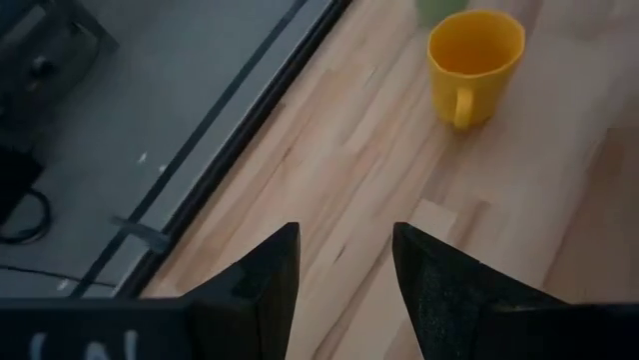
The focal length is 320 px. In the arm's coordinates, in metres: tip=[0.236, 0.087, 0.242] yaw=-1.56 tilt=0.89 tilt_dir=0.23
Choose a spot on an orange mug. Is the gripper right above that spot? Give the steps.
Orange mug: at (474, 58)
Where the gripper would land: (398, 321)
Error right in the picture ≈ 0.120 m
Error up in the picture ≈ 0.262 m
Picture right, in the arm's axes = (cos(yaw), sin(yaw)) = (cos(-1.56), sin(-1.56)) = (0.011, -1.000)
Picture up, in the arm's axes = (-sin(yaw), cos(yaw)) = (1.000, 0.011)
Move = error right × picture right + error up × picture up = 0.120 × (0.011, -1.000) + 0.262 × (1.000, 0.011) = (0.263, -0.117) m
Target = tip + move = (0.236, 0.087) + (0.263, -0.117) = (0.499, -0.030) m
Distance to move = √(0.263² + (-0.117)²) = 0.288 m
Lined up (within 0.02 m)? 0.288 ≥ 0.02, so no
